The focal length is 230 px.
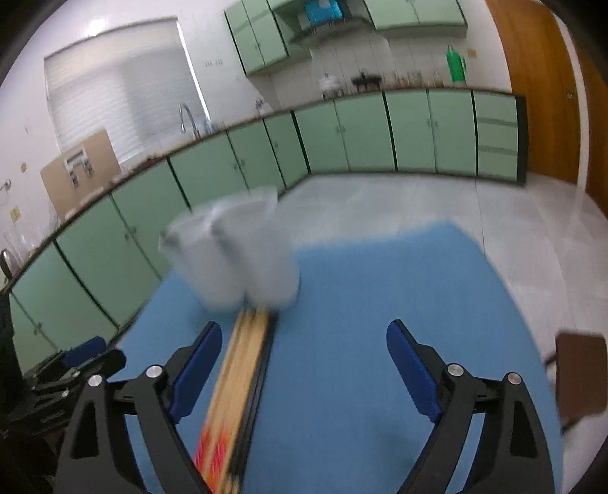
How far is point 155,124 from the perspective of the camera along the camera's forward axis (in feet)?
4.794

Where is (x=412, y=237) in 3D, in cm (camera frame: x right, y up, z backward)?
(16.6, 3.2, -33.0)

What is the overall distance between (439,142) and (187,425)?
210.1 centimetres

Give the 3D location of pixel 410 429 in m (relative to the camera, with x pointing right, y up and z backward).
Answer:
(0.085, -0.136, -0.135)

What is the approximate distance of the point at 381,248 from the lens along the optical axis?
1.081 ft

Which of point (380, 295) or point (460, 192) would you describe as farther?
point (460, 192)

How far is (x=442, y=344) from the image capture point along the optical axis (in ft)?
0.609

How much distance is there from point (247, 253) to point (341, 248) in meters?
0.171

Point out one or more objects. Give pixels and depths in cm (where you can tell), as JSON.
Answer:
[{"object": "holder", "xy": [236, 255], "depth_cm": 23.5}, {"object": "mat", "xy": [380, 304], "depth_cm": 25.0}, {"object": "chopsticks", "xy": [238, 380], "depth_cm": 21.1}, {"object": "brown chair", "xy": [581, 372]}]

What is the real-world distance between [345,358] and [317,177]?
2.366m

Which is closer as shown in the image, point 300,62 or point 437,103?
point 437,103

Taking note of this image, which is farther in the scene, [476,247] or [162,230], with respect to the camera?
[162,230]

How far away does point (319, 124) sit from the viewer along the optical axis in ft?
6.511

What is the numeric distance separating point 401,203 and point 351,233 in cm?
47.4

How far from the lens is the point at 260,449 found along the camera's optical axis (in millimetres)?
151

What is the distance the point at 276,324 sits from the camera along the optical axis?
10.54 inches

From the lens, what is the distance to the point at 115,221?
1.006m

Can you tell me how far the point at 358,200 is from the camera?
5.456 feet
